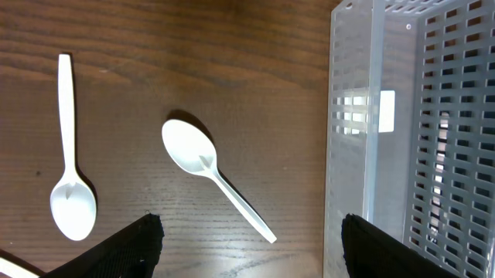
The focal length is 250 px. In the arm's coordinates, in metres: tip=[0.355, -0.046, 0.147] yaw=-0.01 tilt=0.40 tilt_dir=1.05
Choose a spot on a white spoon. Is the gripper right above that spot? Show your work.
White spoon: at (194, 153)
Where the gripper would land: (216, 157)
Error right in the picture ≈ -0.021 m
Error up in the picture ≈ 0.005 m
Picture right, in the arm's axes = (cos(yaw), sin(yaw)) = (cos(-0.01), sin(-0.01)) = (1.000, -0.010)
Picture up, in the arm's axes = (-sin(yaw), cos(yaw)) = (0.010, 1.000)
Move = error right · picture right + error up · picture up = -0.021 · (1.000, -0.010) + 0.005 · (0.010, 1.000) = (-0.021, 0.005) m
New position = tip + move = (0.355, -0.046) + (-0.021, 0.005) = (0.334, -0.041) m
Distance to move = √((-0.021)² + 0.005²) = 0.022 m
Lined up (within 0.02 m)? 0.022 ≥ 0.02, so no
